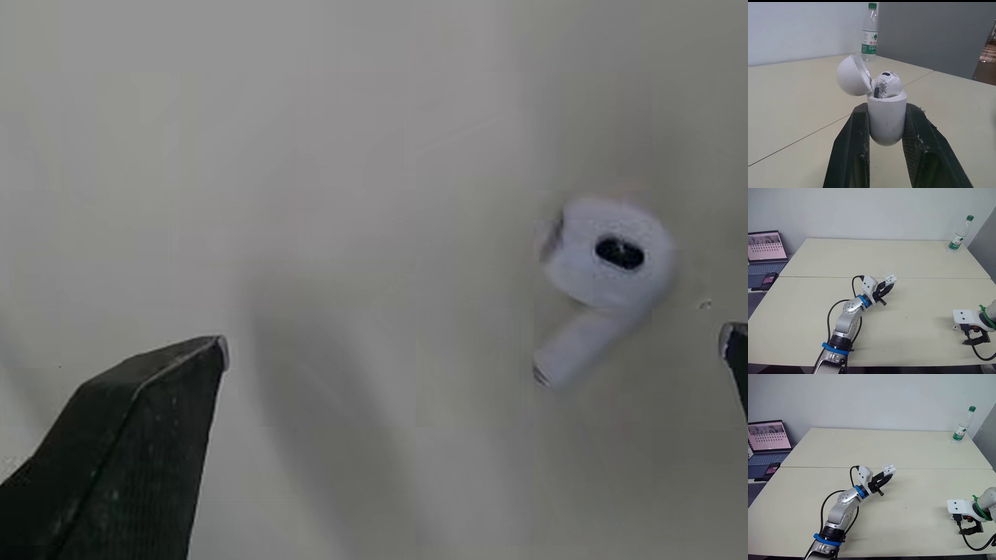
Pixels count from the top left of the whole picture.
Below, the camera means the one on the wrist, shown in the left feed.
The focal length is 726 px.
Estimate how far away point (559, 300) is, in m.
0.105
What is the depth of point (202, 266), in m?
0.115
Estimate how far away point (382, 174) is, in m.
0.104
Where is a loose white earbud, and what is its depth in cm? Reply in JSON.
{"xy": [600, 280], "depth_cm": 10.1}
